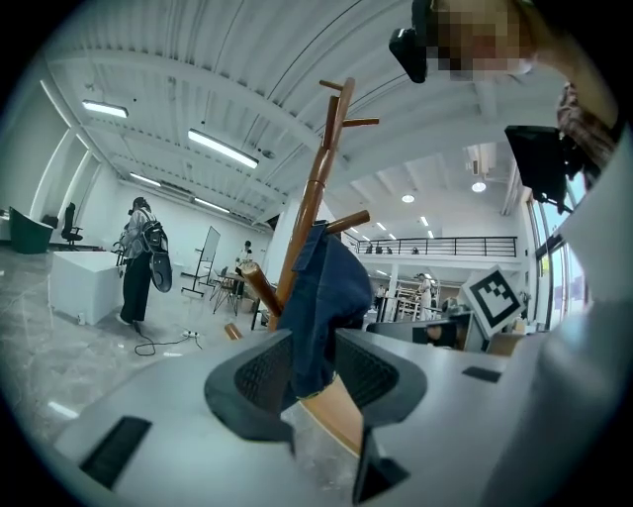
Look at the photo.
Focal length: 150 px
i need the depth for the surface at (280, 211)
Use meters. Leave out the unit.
4.14

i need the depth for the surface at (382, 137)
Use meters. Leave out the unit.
1.53

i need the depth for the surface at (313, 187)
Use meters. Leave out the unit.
0.22

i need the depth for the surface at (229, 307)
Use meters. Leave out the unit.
3.34

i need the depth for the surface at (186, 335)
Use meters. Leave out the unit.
1.43

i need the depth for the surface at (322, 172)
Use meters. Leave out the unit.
0.23

